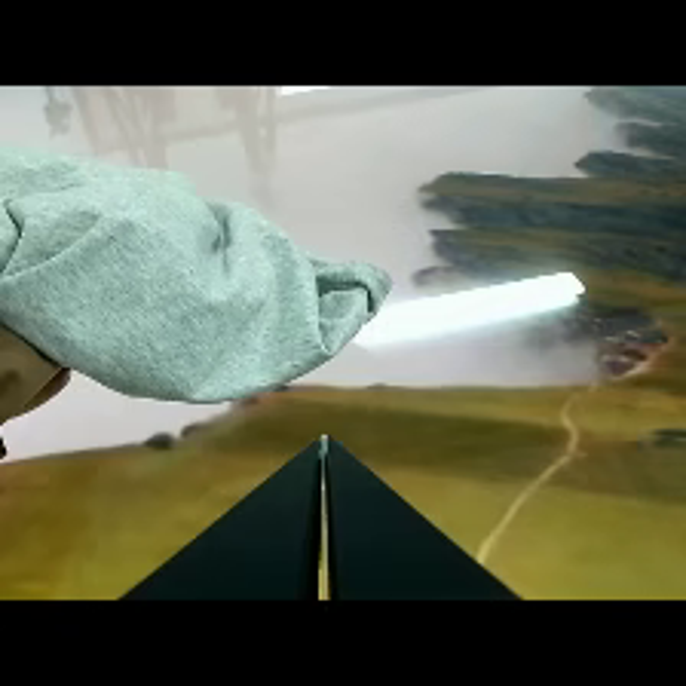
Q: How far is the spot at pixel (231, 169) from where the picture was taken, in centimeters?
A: ~63.9 centimeters
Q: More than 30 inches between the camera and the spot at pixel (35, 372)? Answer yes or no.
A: no
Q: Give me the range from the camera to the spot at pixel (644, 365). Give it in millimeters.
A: ~417 millimeters
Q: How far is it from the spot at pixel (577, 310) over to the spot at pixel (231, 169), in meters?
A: ~0.328 meters
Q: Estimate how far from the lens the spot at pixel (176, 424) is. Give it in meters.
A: ~0.421 meters
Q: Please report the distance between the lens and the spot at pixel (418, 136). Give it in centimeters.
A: ~64.7 centimeters
